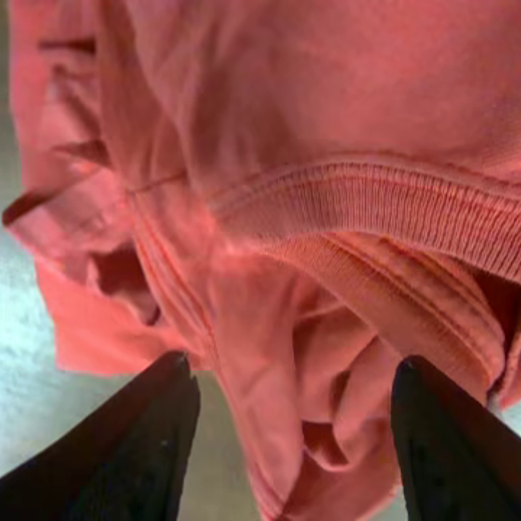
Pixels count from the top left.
[request] Teleop question: on the wrist feed, do I drive up or down to aim at the red cloth seen at 346,183?
(1) down (2) up
[reply] (2) up
[request] How far in the gripper's pointing direction does the red cloth seen at 346,183 lie beyond the fingertips?
(1) 1.2 in (2) 0.7 in (3) 3.3 in (4) 2.0 in
[reply] (1) 1.2 in
[request] What's the lateral misalignment of the red cloth seen at 346,183 relative to the jaws?
[reply] 0.5 in to the right
